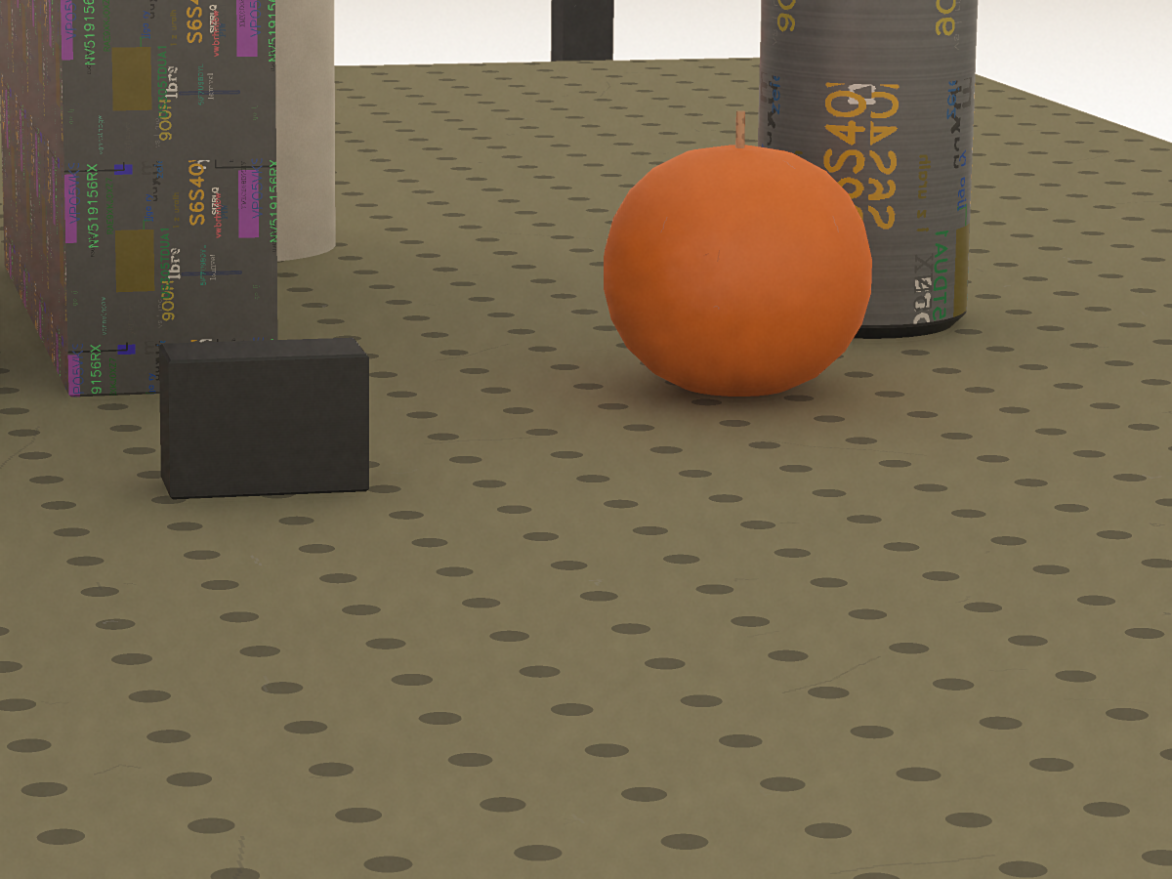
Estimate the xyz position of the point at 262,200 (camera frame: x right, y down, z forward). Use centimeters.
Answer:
(-9.0, -6.6, 99.3)

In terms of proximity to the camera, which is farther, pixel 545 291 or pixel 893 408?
pixel 545 291

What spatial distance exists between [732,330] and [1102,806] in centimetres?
32.8

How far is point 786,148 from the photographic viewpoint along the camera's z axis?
3.551 ft

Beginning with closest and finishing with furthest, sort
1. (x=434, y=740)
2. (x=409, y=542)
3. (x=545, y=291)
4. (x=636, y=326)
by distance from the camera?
(x=434, y=740)
(x=409, y=542)
(x=636, y=326)
(x=545, y=291)

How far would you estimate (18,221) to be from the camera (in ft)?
3.702

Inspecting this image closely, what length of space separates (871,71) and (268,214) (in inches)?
7.60

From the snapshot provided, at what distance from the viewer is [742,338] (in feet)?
3.185

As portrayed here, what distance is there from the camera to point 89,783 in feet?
2.188

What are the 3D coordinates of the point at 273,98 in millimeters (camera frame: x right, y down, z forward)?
(-86, -94, 988)

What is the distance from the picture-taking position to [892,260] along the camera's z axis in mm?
1079

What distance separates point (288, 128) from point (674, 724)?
0.529 m

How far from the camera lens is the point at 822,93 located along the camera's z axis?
3.512 feet

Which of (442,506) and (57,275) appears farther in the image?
(57,275)

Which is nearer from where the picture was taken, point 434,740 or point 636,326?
point 434,740

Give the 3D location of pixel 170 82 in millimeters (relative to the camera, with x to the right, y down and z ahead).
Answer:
(-114, -98, 980)

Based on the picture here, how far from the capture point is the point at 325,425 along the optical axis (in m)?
0.884

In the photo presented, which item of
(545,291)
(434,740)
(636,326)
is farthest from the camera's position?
(545,291)

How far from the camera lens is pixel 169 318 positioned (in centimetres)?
99.5

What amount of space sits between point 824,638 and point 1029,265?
0.469 metres

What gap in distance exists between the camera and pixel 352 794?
663 millimetres

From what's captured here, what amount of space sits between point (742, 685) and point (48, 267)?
14.55 inches

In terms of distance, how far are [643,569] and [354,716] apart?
129 millimetres
